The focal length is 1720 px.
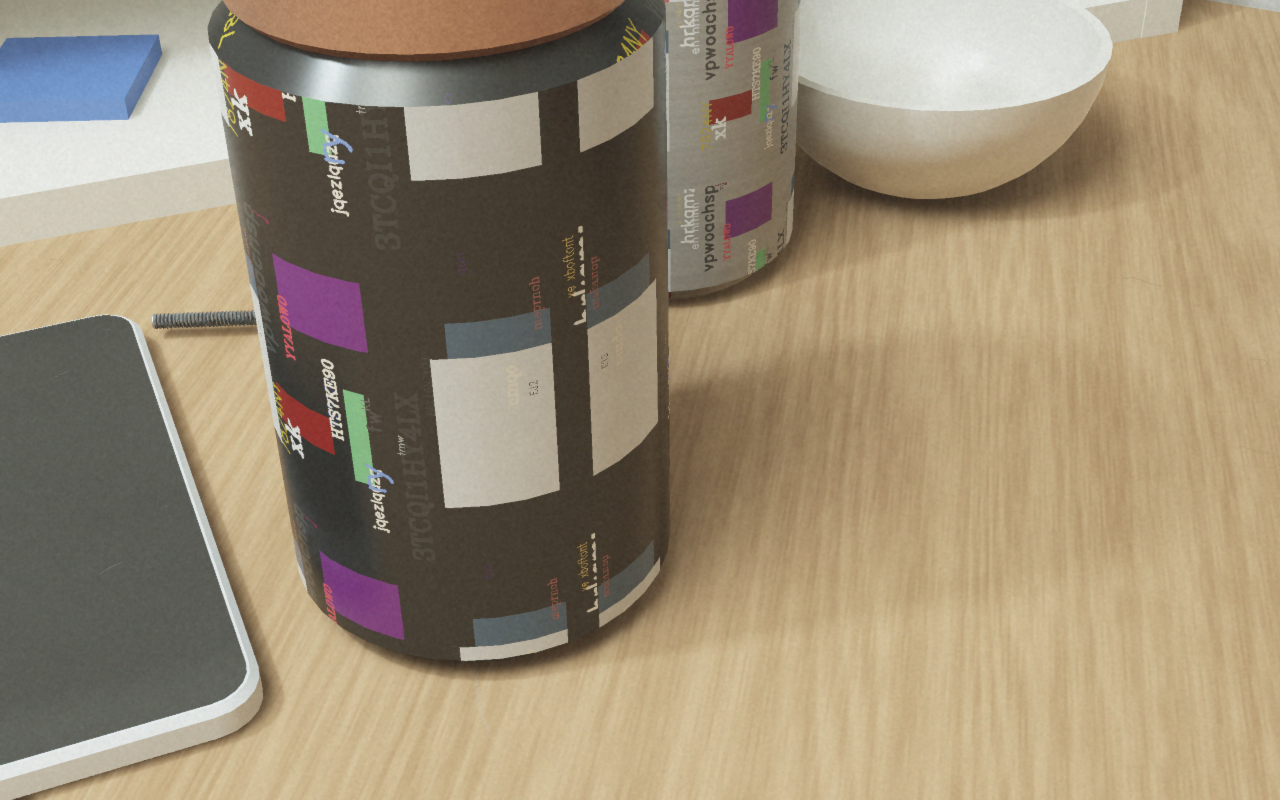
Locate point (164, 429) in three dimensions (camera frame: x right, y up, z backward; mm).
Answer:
(-104, -6, -376)

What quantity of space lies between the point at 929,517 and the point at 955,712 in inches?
2.23

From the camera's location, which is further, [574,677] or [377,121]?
[574,677]

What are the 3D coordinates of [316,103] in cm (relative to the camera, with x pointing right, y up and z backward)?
(-4.8, 4.4, -25.7)

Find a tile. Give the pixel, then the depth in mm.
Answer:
(75,77), 500 mm

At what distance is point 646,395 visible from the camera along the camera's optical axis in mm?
308

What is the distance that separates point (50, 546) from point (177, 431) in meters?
0.053

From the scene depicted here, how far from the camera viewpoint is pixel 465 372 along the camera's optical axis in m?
0.281

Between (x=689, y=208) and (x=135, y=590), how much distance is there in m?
0.158

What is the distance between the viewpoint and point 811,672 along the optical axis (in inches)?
12.67

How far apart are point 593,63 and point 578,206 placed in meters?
0.023

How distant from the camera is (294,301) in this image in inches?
11.16

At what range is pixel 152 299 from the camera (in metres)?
0.437

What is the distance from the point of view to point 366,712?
1.034 feet

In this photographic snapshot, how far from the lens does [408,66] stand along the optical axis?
255mm

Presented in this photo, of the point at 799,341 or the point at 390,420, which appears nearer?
the point at 390,420

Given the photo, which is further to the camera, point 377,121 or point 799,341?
point 799,341

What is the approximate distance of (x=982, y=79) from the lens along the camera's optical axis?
0.506 meters
